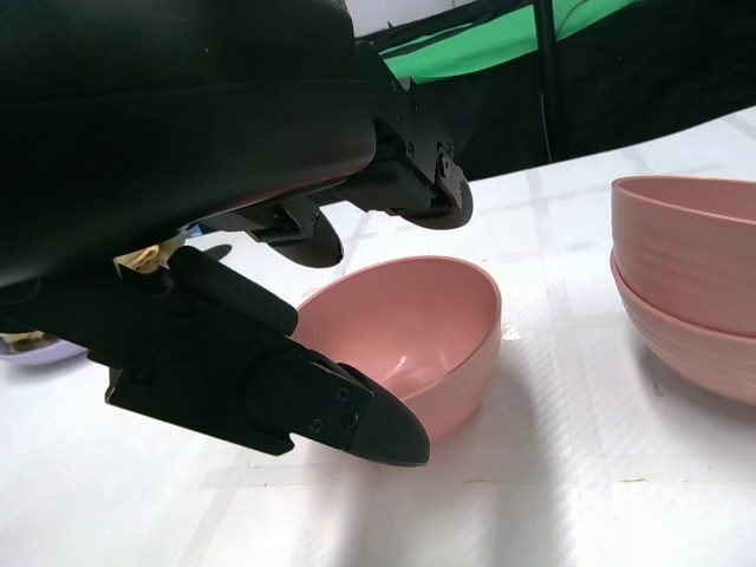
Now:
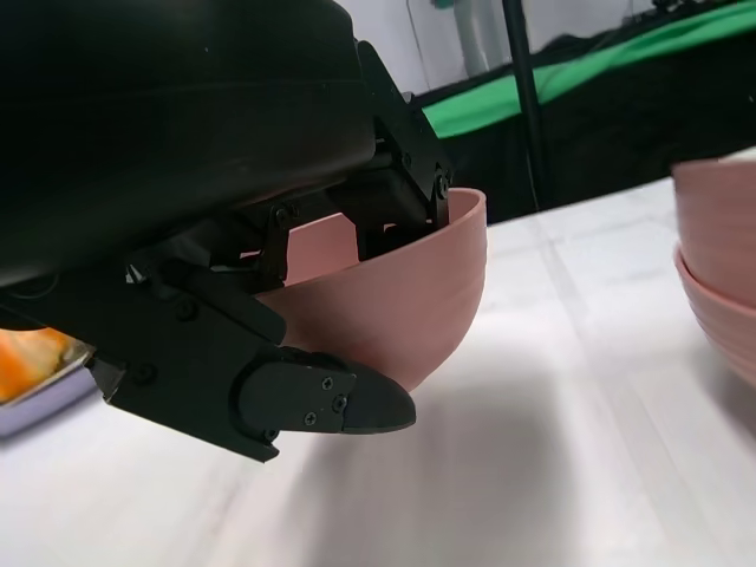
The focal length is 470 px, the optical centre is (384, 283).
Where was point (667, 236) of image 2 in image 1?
hidden
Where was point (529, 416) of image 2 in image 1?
[497, 361]
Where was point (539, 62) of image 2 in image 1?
out of view
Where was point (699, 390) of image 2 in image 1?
[628, 348]
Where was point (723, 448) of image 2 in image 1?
[630, 393]
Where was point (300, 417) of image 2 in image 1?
on the gripper
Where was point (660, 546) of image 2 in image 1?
[567, 458]
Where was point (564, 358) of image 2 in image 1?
[532, 314]
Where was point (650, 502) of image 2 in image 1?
[568, 429]
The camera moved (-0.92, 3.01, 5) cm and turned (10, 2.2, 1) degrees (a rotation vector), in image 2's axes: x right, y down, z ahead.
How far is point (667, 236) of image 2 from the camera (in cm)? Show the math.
In image 1: hidden, so can't triangulate
Depth by eye ≈ 32.5 cm
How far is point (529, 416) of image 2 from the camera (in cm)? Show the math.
In image 1: (497, 361)
Lens distortion: small
Without the rotation = (497, 361) rotated by (-10, -2.2, -1) degrees = (485, 446)
Disparity in x = 485 − 529 = -44 px
Pixels from centre = 485 − 384 = 101 px
Depth = (focal length × move right − pixels from centre × move ahead) / disparity = (470 × (-0.92) − 101 × 5) / (-44) = (-432.4 − 505) / (-44) = -937.4 / (-44) = 21.3 cm
